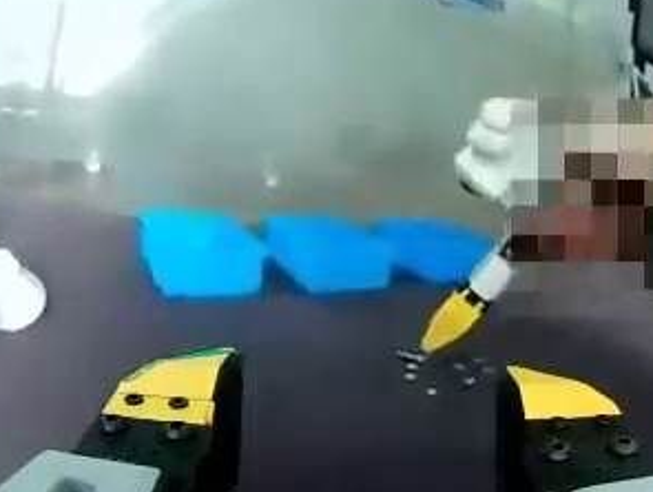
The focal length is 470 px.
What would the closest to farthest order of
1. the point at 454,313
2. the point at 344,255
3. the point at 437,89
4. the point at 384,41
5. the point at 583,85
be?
the point at 454,313 < the point at 344,255 < the point at 384,41 < the point at 437,89 < the point at 583,85

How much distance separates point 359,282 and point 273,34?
45.2 centimetres

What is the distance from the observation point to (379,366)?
37.6 centimetres

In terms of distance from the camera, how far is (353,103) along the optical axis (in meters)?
0.84

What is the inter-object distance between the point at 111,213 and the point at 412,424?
23.15 inches

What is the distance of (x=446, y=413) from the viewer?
0.31 meters

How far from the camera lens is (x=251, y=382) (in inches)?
12.91

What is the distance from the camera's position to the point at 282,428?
0.913ft

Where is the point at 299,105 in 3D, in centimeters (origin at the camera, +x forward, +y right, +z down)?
(79.3, -4.9, -24.3)

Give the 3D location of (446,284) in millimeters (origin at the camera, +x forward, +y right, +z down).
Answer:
(608, 156, 54)

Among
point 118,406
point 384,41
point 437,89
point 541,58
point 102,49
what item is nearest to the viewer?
point 118,406

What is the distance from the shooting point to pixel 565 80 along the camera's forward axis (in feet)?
3.66

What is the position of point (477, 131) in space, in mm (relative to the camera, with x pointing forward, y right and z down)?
(320, 109, -81)

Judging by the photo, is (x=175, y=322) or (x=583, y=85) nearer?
(x=175, y=322)

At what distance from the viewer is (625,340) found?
44.6cm

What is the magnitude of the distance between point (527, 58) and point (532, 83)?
2.58 inches

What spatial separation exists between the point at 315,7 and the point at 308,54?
0.280 feet

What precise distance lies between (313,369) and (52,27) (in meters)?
0.61

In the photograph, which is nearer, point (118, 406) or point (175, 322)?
point (118, 406)

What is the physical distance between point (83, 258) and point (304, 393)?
32.2 centimetres

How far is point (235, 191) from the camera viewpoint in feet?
2.59

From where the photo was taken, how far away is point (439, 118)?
0.95m

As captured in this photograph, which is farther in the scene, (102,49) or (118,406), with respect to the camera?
(102,49)
